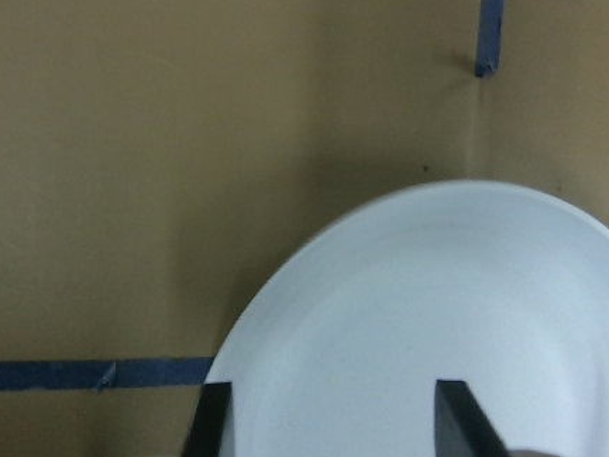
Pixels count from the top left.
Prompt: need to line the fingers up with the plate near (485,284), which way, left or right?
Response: right

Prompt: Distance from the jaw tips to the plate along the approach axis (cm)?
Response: 9.7

